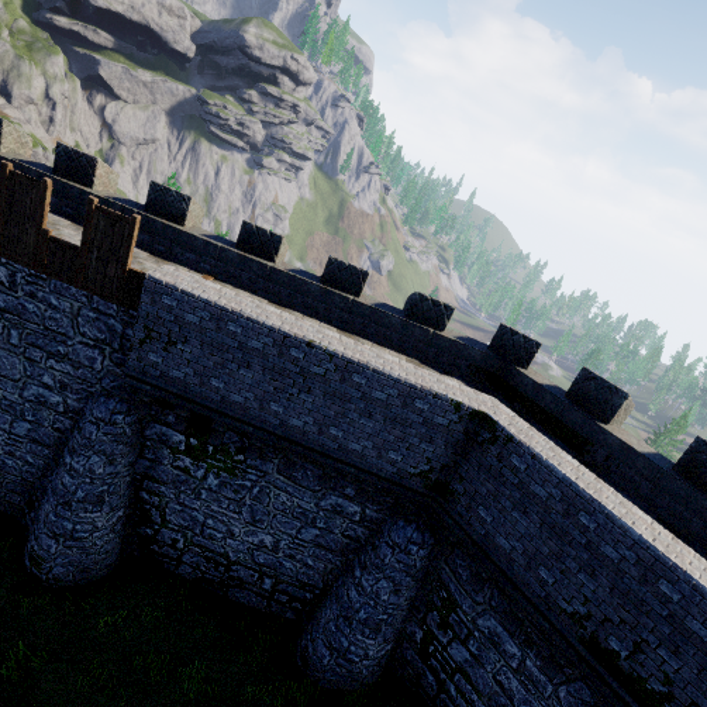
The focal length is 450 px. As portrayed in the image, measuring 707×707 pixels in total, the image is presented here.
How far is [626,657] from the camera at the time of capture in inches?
323

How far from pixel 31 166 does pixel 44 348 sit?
6.10 meters

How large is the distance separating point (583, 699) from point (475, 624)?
2431 mm

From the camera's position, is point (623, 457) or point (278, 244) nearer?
point (623, 457)

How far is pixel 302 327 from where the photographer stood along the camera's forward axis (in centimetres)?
1038

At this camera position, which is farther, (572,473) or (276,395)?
(276,395)

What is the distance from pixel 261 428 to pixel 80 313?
5.22 metres

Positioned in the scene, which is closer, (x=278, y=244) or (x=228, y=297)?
(x=228, y=297)

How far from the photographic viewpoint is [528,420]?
43.8ft

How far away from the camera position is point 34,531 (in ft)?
39.5

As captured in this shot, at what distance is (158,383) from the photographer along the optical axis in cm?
1076

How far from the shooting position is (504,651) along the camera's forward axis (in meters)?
10.4

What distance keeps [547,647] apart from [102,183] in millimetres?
16954

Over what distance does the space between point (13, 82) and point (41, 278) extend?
251ft

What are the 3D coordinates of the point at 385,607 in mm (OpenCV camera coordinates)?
(772, 6300, 11616)

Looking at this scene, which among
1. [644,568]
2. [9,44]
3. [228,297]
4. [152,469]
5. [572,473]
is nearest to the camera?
[644,568]

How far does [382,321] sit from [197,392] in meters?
5.90

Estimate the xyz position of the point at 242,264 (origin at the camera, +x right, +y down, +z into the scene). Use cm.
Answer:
(-341, -277, 1365)

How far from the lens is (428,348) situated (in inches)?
559

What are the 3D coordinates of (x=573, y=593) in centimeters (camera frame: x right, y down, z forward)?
(417, 452, 883)

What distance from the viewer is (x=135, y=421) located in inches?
464

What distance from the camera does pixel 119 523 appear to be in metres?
12.5

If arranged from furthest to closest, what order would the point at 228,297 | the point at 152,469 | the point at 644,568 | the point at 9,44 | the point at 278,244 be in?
the point at 9,44 > the point at 278,244 > the point at 152,469 > the point at 228,297 > the point at 644,568
